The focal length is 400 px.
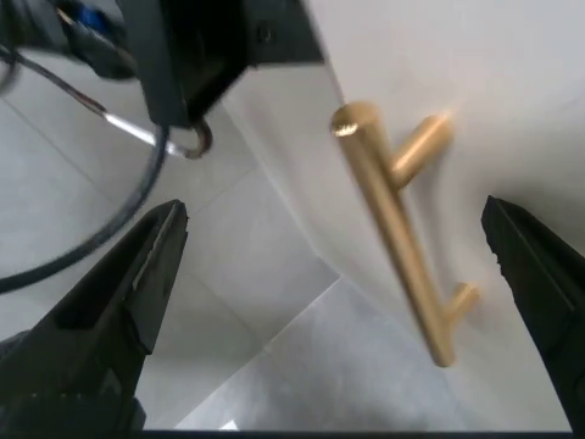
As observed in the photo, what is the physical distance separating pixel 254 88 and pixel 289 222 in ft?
1.365

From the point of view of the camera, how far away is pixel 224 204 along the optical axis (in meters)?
0.794

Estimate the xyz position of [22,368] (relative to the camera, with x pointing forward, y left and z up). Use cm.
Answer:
(6.7, 4.5, -2.5)

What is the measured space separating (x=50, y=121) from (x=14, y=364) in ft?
2.151

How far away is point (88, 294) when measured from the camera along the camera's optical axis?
0.271 feet

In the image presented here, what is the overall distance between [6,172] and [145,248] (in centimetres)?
66.9

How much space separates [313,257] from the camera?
37.62 inches

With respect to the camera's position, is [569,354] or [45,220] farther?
[45,220]

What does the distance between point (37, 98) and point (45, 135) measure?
5.6 cm

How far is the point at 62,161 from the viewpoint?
2.113 feet

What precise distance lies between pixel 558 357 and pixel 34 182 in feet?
2.407

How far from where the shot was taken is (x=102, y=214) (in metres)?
0.708

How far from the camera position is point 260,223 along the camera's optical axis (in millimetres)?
852

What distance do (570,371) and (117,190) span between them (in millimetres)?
725

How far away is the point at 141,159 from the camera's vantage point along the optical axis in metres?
0.694

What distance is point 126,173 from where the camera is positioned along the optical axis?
2.288 ft

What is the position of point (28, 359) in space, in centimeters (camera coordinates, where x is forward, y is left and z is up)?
(6.8, 4.4, -2.4)

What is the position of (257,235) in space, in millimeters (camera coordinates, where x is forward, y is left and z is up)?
(863, 74, -36)

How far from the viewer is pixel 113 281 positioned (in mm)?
88
